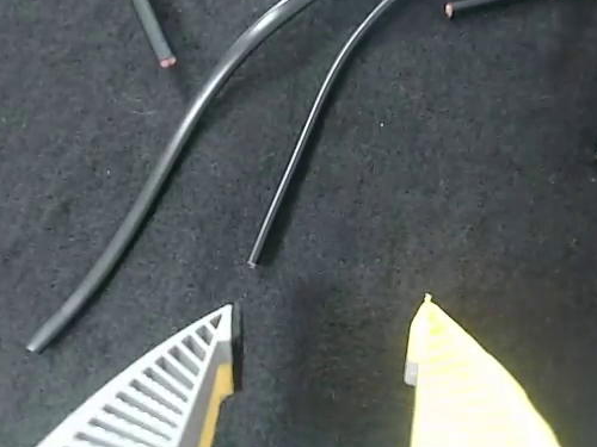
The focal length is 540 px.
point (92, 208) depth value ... 144 millimetres
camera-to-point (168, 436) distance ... 82 millimetres
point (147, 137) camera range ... 144 millimetres
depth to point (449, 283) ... 141 millimetres
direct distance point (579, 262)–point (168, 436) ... 109 millimetres
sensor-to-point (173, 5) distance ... 145 millimetres
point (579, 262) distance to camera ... 140 millimetres
